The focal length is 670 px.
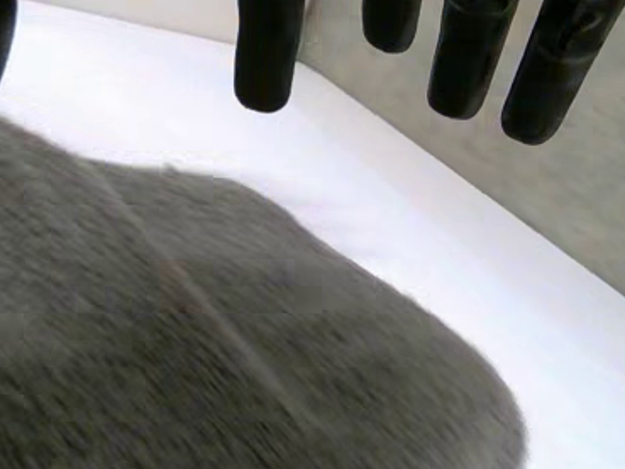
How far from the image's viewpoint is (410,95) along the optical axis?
77.0 centimetres

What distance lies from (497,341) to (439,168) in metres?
0.317

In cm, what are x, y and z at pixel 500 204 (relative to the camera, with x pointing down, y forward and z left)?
(-3.0, 69.7, -19.0)

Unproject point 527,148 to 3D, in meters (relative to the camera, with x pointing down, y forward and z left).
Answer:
(-0.084, 0.679, -0.210)

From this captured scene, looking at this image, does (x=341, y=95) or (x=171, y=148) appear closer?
(x=171, y=148)

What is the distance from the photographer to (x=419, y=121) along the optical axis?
30.07 inches

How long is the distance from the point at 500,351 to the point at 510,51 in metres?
0.378

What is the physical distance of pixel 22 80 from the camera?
459mm

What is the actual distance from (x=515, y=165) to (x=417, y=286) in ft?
0.961

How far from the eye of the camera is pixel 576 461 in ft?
1.148

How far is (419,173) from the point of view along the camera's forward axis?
67.1 centimetres

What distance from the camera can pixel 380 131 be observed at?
2.447 ft

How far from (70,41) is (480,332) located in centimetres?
41.2

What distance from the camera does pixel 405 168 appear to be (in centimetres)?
66.3

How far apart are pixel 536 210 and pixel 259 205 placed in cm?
34.3

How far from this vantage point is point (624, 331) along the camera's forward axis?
1.779 feet

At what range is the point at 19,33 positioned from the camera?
537 millimetres

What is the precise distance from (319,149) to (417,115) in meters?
0.200

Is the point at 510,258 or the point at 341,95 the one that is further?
the point at 341,95

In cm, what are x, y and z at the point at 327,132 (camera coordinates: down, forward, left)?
(-9.7, 65.7, -1.4)
